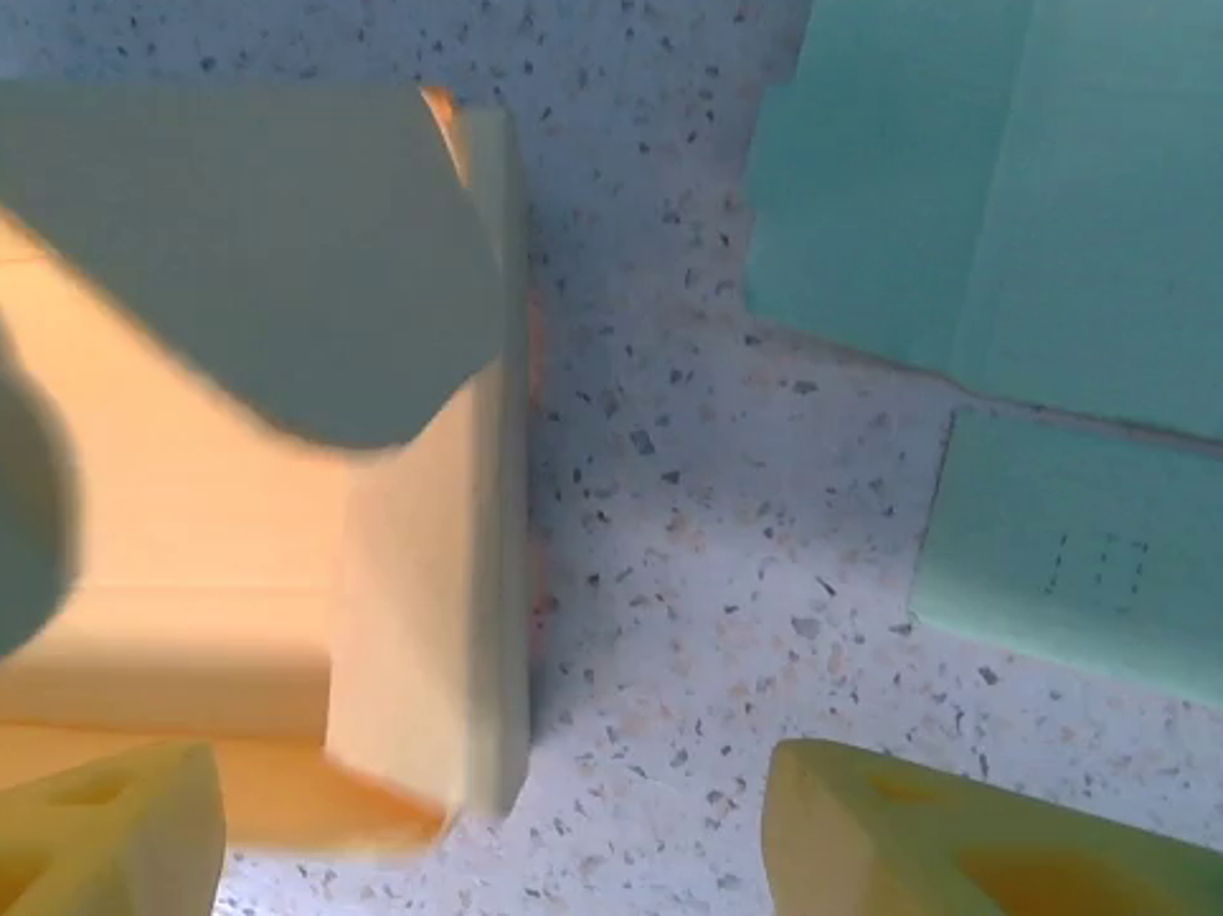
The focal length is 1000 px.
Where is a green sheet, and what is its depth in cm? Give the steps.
Location: (1094, 551)
Edge pixels: (1093, 671), (1151, 445)
Size in the image = sqrt((1151 - 1093)^2 + (671 - 445)^2) = 233 px
Real size ≈ 3.5 cm
Depth = focal length * real size / size in the image = 1000 * 3.5 / 233 = 15.0 cm
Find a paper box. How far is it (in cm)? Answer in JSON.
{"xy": [305, 607], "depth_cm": 18.2}
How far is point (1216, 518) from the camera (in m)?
0.144
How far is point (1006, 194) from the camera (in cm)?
15.8
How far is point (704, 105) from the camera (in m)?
0.176
